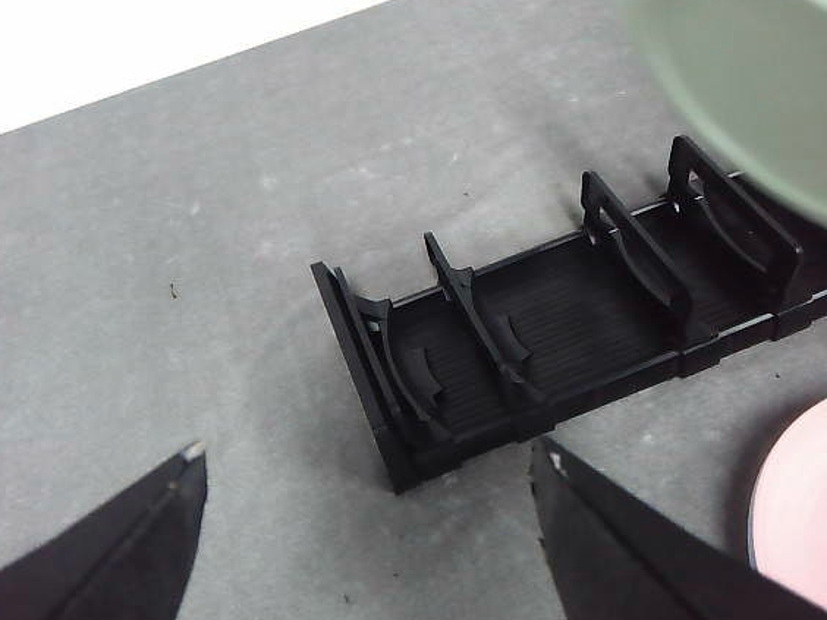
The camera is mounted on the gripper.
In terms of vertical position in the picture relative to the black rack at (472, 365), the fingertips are further down.
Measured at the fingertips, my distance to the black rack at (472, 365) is 30.4 cm.
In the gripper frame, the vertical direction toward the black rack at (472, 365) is down.
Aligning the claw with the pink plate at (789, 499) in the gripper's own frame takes 21.7 cm to the right and 14.6 cm down.
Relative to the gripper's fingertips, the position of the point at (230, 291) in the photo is higher.
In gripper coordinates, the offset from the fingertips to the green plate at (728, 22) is 12.2 cm to the right, 8.0 cm up and 14.4 cm forward.
